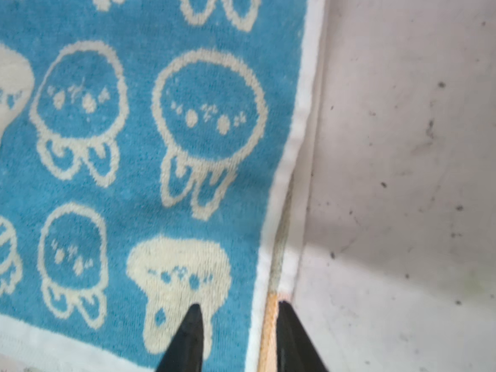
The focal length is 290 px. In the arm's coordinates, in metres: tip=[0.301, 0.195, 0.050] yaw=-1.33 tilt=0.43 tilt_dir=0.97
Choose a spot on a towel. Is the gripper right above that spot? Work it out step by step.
Towel: at (93, 29)
Where the gripper would land: (261, 259)
Gap right in the picture ≈ -0.073 m
Gap up in the picture ≈ 0.096 m
Picture right, in the arm's axes = (cos(yaw), sin(yaw)) = (cos(-1.33), sin(-1.33)) = (0.238, -0.971)
Picture up, in the arm's axes = (-sin(yaw), cos(yaw)) = (0.971, 0.238)
Move = gap right · picture right + gap up · picture up = -0.073 · (0.238, -0.971) + 0.096 · (0.971, 0.238) = (0.076, 0.094) m
New position = tip + move = (0.301, 0.195) + (0.076, 0.094) = (0.377, 0.289) m
Length of the move = √(0.076² + 0.094²) = 0.121 m
Lined up (within 0.02 m)? 0.121 ≥ 0.02, so no
